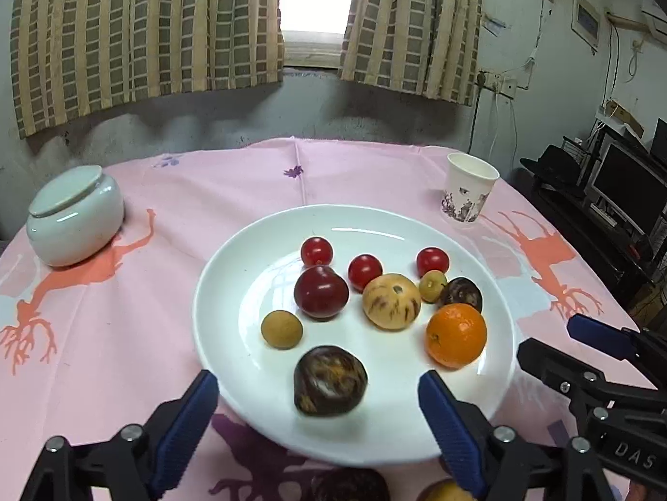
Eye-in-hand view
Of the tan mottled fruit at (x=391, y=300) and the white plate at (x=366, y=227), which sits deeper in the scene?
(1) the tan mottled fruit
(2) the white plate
2
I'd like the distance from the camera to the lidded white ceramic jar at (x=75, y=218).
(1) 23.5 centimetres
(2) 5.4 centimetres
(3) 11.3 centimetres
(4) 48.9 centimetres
1
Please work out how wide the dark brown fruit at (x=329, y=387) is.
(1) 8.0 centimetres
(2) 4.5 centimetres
2
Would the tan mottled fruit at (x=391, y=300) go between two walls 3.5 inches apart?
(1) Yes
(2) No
1
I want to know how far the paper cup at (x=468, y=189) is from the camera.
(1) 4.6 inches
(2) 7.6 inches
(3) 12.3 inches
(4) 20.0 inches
3
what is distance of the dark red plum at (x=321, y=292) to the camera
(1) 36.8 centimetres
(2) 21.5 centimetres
2
